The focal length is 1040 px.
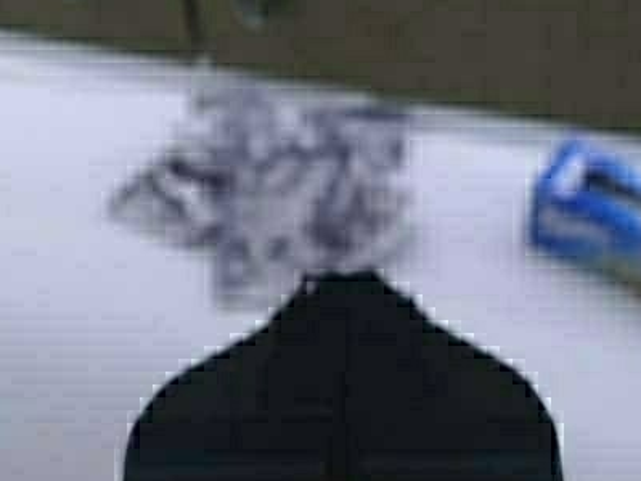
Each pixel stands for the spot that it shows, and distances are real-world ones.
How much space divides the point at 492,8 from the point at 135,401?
1.376 ft

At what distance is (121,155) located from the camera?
2.802 feet

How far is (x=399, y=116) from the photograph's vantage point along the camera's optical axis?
2.692 feet

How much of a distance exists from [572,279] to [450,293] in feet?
0.291

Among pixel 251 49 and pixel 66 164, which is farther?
pixel 66 164

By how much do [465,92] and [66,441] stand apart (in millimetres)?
402

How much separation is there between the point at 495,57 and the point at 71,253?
0.487 meters

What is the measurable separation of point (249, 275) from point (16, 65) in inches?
13.53

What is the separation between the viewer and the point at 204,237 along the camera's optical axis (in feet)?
2.567

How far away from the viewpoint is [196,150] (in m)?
0.784

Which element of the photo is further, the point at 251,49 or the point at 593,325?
the point at 593,325

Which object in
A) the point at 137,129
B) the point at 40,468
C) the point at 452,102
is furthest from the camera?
the point at 137,129

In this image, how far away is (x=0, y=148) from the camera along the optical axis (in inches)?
34.28

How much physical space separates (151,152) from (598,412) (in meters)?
0.417

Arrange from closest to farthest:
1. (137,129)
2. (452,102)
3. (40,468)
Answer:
(452,102), (40,468), (137,129)

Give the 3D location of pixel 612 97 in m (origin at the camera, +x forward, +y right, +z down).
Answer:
(0.368, 0.106, -0.052)

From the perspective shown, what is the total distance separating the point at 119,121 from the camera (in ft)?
2.896

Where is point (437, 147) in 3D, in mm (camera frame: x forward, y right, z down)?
(830, 95, -75)

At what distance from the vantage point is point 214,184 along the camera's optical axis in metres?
0.788

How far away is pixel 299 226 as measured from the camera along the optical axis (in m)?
0.754

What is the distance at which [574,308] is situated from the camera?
0.711 meters

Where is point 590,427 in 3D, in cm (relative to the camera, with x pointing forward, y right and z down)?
(64.7, 17.2, 11.9)
